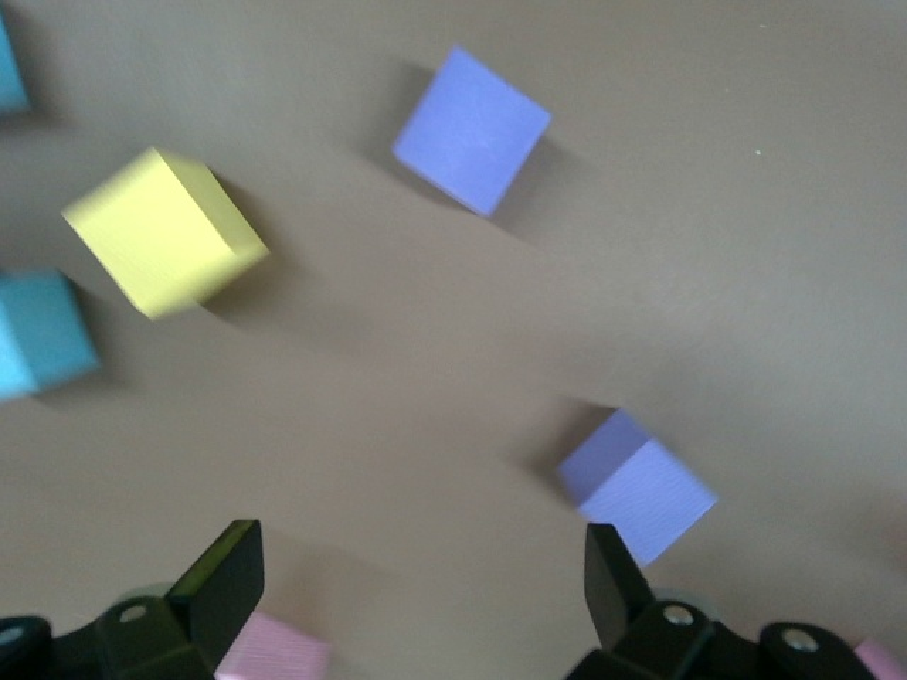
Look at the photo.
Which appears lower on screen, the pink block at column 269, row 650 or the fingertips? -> The pink block at column 269, row 650
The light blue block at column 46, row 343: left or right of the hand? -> Left
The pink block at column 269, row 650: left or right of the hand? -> Left
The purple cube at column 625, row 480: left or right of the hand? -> Right
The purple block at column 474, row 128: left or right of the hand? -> Right
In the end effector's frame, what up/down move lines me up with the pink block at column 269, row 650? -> Down by 16.8 centimeters
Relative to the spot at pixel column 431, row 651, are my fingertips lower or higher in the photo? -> Higher
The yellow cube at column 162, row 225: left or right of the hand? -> Left
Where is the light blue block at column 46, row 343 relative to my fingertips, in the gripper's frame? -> Left by 23.3 centimeters, then up by 5.0 centimeters, then forward by 16.1 centimeters
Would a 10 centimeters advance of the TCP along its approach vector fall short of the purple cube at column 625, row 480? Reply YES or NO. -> YES
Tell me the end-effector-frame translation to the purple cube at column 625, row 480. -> Right by 10.4 centimeters, then down by 2.6 centimeters, then forward by 14.0 centimeters
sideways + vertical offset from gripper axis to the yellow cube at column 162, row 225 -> Left by 14.1 centimeters, then up by 11.3 centimeters
